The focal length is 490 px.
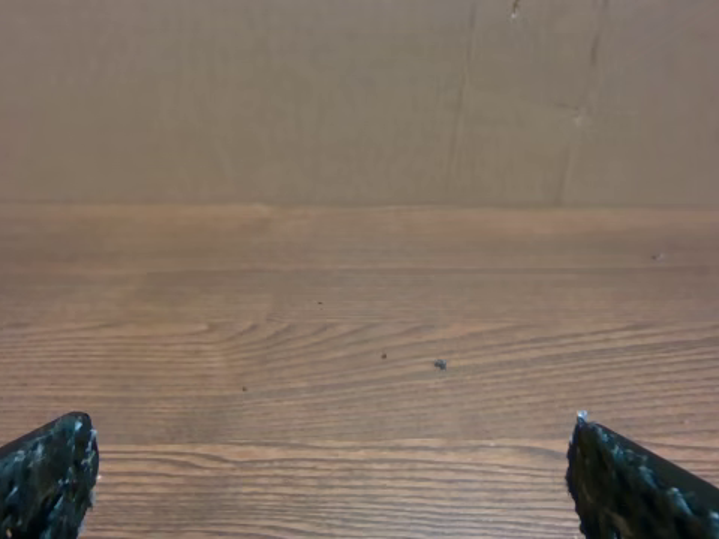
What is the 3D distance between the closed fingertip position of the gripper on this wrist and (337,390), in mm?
250

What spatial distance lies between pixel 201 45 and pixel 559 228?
461 millimetres

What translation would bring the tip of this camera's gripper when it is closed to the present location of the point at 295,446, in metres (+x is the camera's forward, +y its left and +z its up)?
(0.201, 0.034, -0.075)

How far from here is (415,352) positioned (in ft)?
1.24

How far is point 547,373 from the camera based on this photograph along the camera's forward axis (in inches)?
14.31

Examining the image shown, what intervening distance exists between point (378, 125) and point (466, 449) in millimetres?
405

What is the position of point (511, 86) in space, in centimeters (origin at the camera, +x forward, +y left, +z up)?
(57.3, -17.7, 21.4)

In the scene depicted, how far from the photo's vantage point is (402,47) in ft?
1.79

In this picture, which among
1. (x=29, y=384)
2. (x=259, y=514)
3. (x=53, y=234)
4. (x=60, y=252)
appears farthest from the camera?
(x=53, y=234)

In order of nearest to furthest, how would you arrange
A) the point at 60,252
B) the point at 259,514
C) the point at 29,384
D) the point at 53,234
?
the point at 259,514
the point at 29,384
the point at 60,252
the point at 53,234

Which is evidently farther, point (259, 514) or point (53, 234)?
point (53, 234)

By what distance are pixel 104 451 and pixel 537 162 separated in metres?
0.56

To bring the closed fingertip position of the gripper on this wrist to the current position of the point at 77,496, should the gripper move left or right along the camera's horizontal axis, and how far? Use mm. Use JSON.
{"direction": "left", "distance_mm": 47}

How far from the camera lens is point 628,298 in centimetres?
45.6

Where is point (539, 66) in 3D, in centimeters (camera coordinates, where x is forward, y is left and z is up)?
(56.4, -20.7, 23.3)

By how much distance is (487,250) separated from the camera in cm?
52.9

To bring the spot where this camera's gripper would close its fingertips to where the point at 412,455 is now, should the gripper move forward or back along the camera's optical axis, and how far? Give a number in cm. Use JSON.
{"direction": "forward", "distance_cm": 20.0}

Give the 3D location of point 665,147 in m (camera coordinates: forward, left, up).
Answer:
(0.618, -0.382, 0.152)

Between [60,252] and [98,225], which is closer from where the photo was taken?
[60,252]

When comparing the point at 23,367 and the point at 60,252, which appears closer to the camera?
the point at 23,367

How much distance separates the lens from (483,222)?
590mm

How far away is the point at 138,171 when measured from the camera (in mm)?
595

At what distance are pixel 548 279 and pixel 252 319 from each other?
0.29 m

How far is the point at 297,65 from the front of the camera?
54.8 cm

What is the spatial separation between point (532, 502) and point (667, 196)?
0.54 m

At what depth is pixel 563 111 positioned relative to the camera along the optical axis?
59.1 centimetres

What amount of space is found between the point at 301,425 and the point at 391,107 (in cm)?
40.2
